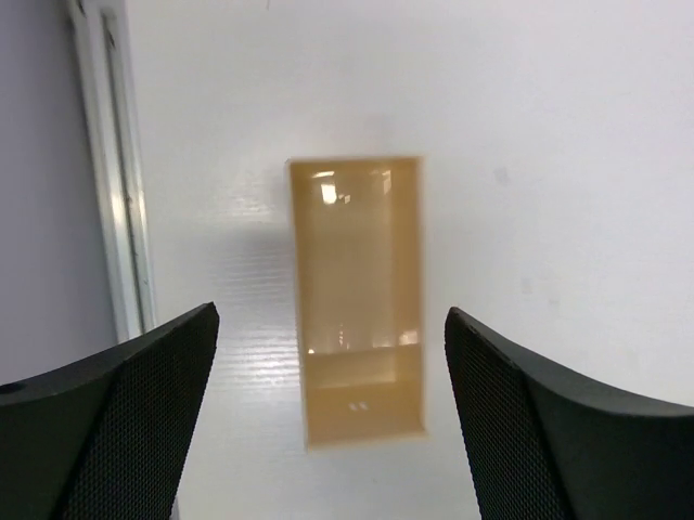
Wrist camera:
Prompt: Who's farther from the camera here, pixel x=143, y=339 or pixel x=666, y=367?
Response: Pixel x=666, y=367 lies farther out.

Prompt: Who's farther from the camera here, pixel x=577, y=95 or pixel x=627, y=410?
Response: Pixel x=577, y=95 lies farther out.

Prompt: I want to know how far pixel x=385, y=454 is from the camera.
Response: Its depth is about 34.3 centimetres.

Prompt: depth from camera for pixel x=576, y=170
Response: The depth is 33.0 centimetres.

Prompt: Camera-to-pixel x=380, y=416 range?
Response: Its depth is about 33.7 centimetres.

